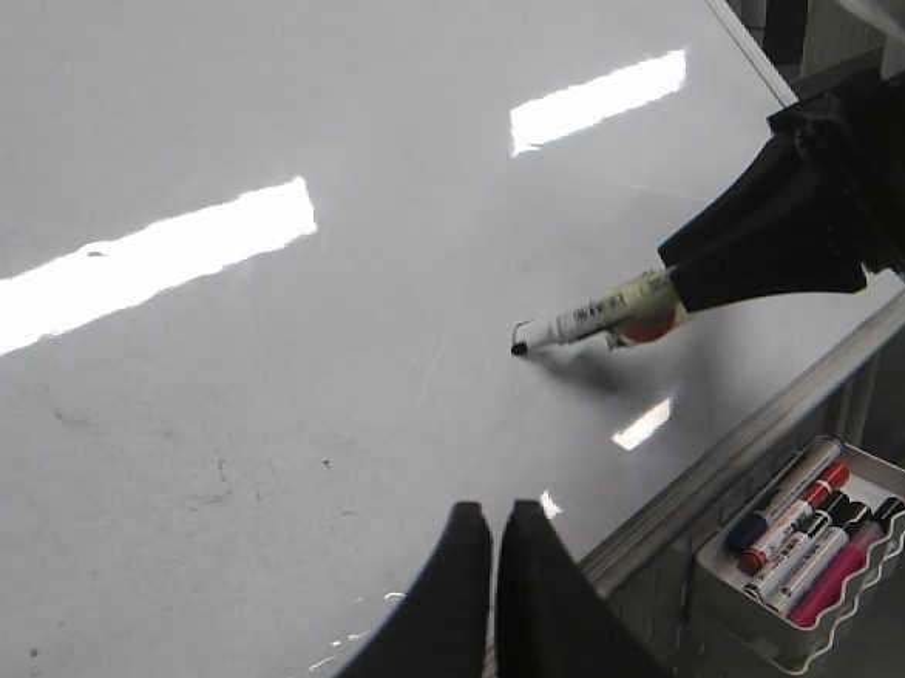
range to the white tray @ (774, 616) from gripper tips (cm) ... 43.3
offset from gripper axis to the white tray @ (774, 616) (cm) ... 18.1 to the right, then 26.2 down
